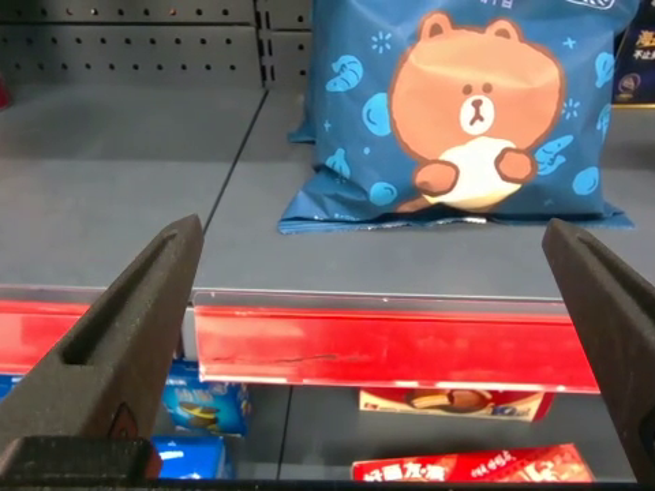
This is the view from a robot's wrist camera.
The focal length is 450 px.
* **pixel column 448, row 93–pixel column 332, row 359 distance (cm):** 16.7
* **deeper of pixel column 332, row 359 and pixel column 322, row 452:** pixel column 322, row 452
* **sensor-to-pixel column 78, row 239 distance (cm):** 27.5
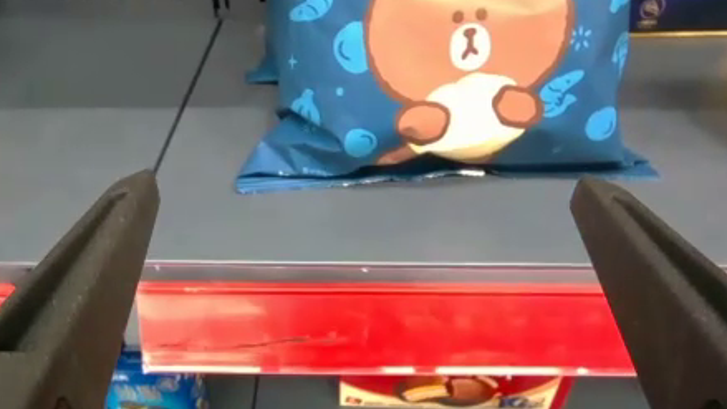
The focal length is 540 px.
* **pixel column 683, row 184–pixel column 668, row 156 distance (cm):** 2.8
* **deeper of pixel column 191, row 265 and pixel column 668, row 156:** pixel column 668, row 156
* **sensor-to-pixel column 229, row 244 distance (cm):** 24.0
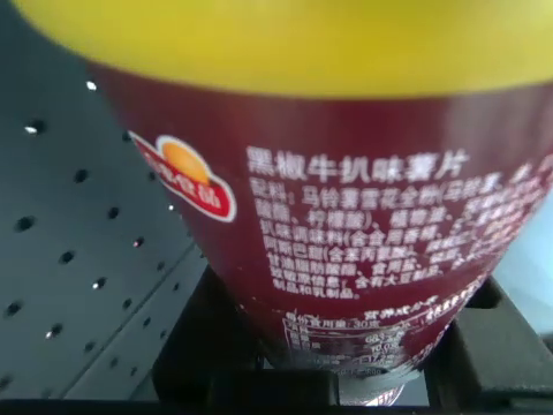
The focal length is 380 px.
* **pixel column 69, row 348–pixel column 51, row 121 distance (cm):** 10.1
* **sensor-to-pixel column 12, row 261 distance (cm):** 13.6
